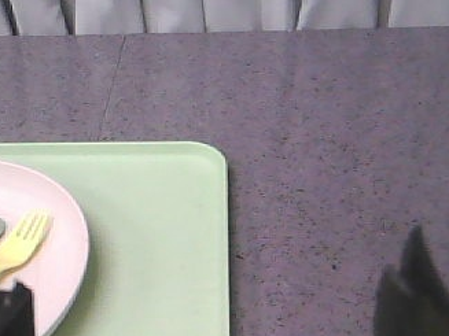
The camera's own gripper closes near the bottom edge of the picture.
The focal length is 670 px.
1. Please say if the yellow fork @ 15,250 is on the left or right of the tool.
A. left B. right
A.
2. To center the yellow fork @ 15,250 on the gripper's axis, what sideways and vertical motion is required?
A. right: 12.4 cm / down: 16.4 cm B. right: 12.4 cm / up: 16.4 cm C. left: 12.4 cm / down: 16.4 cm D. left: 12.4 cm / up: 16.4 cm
C.
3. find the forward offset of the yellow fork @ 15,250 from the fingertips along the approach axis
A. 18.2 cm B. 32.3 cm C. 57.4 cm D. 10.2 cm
B.
